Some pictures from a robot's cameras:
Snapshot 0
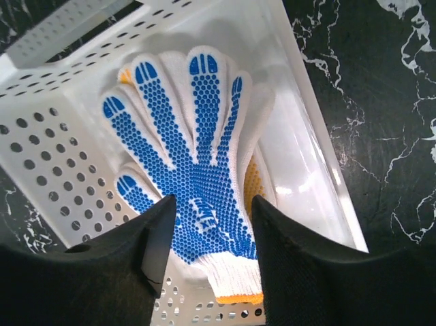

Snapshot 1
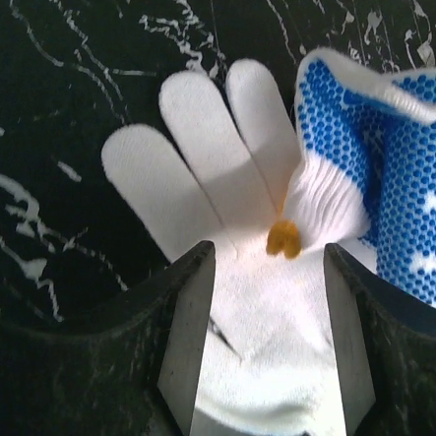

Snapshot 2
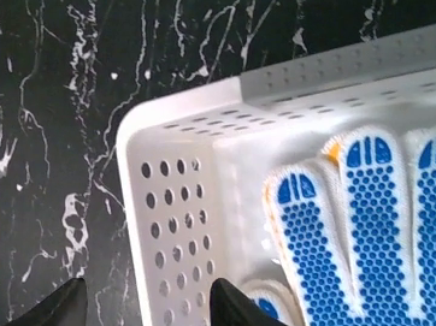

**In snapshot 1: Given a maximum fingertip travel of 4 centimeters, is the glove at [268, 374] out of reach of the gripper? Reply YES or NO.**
YES.

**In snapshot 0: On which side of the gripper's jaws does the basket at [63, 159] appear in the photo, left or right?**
Left.

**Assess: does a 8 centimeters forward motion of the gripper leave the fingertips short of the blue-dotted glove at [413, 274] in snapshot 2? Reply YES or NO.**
NO.

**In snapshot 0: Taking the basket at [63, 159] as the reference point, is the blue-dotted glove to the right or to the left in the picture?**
Right.

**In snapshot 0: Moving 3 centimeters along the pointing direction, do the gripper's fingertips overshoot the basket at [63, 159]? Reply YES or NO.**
NO.

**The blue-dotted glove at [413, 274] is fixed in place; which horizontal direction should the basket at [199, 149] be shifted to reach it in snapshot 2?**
Right.

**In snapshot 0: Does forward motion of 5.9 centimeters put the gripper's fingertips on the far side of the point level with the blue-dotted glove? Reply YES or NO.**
NO.

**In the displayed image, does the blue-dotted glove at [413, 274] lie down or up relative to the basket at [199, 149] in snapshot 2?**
Down.

